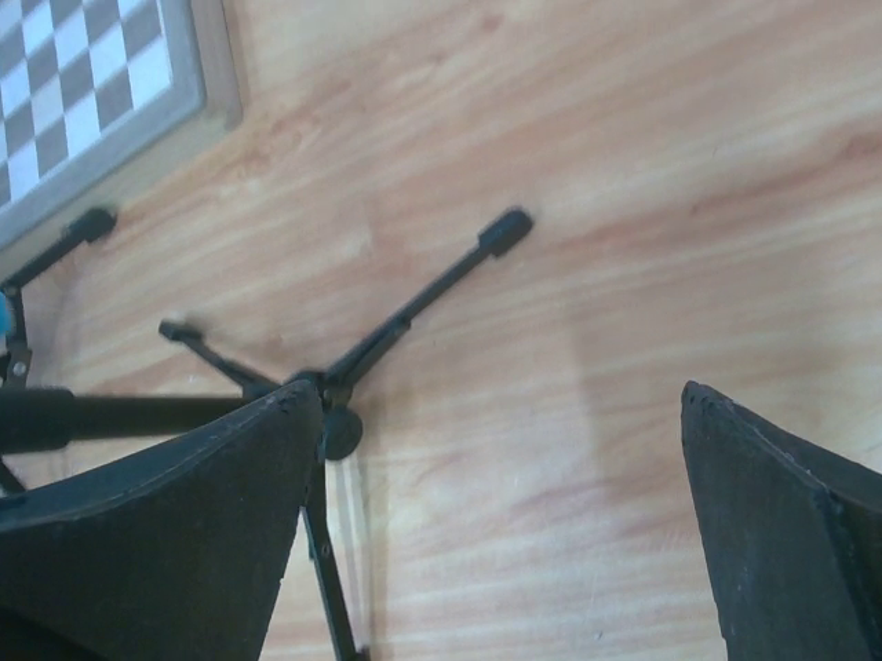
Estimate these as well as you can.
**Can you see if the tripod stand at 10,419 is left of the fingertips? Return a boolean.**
true

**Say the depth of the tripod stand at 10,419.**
150 millimeters

